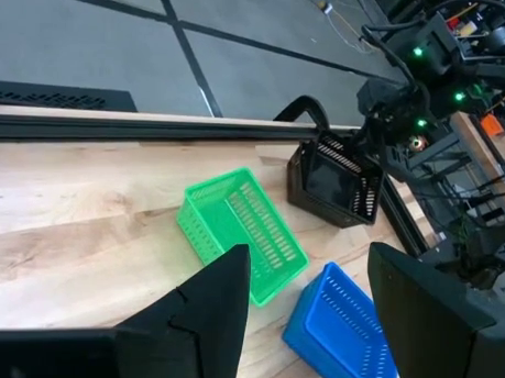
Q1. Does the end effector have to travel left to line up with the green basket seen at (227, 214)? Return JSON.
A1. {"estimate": true}

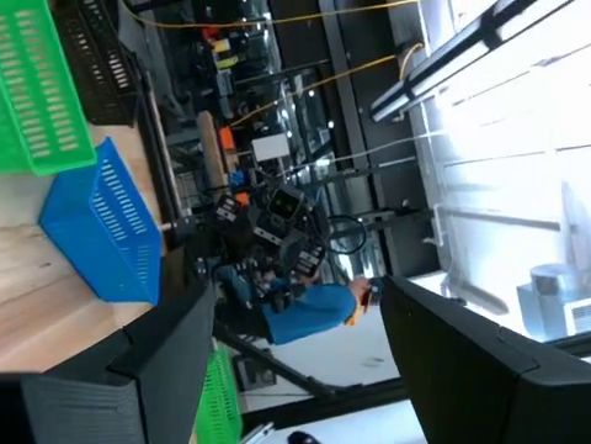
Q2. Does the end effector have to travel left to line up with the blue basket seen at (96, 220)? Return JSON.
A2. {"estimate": true}

